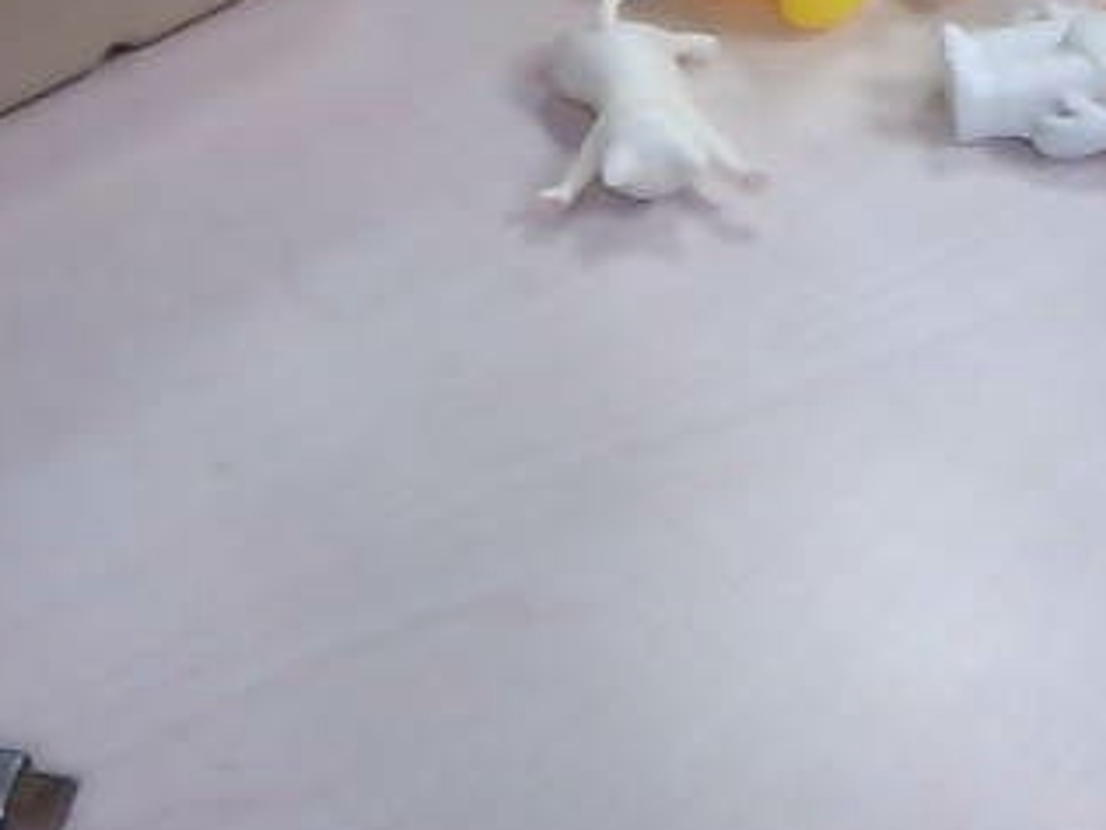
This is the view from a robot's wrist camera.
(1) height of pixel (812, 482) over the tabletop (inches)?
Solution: 0.0in
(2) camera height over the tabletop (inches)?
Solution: 7.6in
